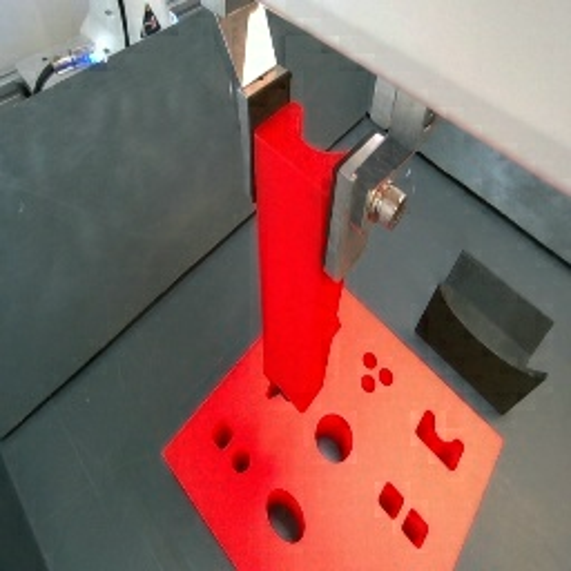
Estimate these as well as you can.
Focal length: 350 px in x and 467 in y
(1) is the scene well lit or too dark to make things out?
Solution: well lit
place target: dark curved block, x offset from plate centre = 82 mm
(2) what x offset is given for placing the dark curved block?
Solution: The x offset is 82 mm from the plate centre.
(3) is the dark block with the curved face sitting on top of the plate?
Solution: no, it's on the grey surface beside the plate
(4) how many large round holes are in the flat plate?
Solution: two
(5) Estimate depth: the tall red post @ x=293, y=257.
Solution: ~14.8 centimeters.
